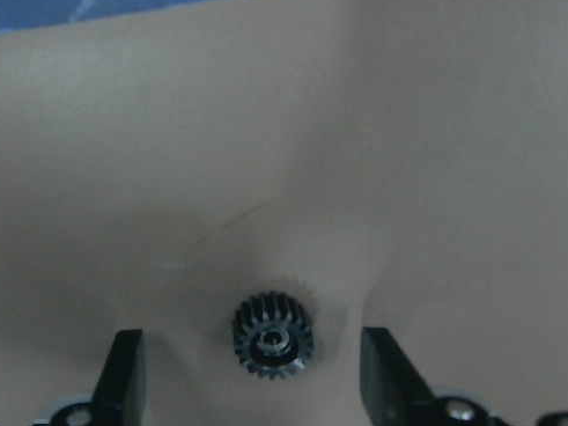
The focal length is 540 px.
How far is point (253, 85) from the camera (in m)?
0.135
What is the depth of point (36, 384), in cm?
16.3
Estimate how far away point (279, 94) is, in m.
0.135
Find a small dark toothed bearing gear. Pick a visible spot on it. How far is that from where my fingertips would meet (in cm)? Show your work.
Where the fingertips would meet: pixel (250, 354), depth ≈ 16.0 cm
Small dark toothed bearing gear: pixel (273, 339), depth ≈ 15.2 cm
Ahead = object depth - fingertip depth = 15.2 - 16.0 = -0.8 cm
Right of the fingertips ≈ 0.6 cm
Down from the fingertips ≈ -0.7 cm
Distance = √(ahead² + right² + down²) = √((-0.8)² + 0.6² + (-0.7)²) = 1.2 cm
